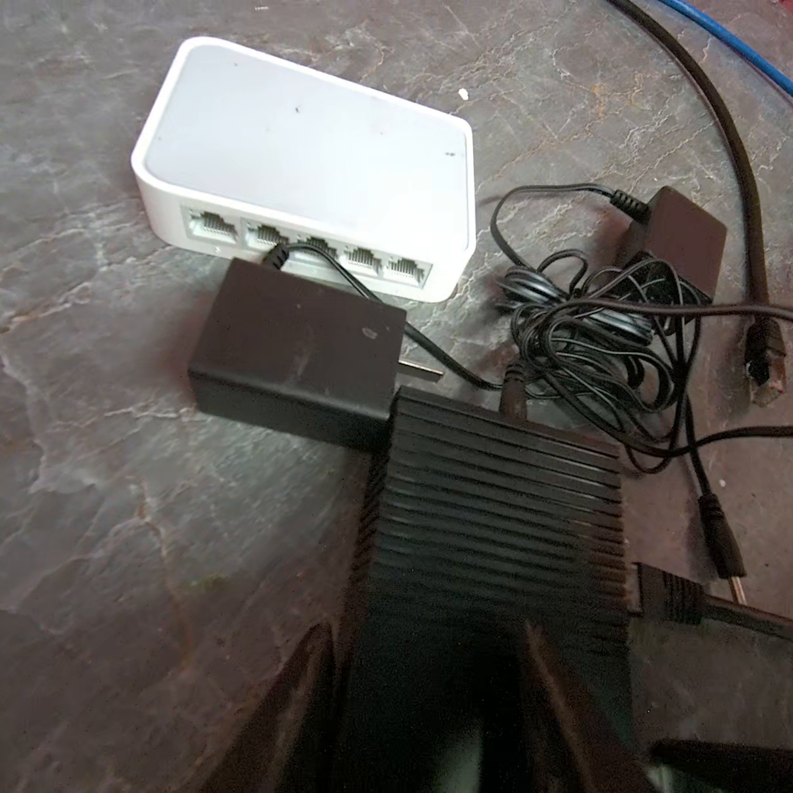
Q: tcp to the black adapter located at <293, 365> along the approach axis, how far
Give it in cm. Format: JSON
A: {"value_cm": 4.1}
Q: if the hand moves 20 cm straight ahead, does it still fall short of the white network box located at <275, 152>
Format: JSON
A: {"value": false}
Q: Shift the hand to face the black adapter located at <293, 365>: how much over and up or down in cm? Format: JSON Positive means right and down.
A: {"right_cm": -3.2, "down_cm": -4.4}
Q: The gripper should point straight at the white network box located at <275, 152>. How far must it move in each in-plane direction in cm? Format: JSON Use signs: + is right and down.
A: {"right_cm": -4.6, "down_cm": -8.8}
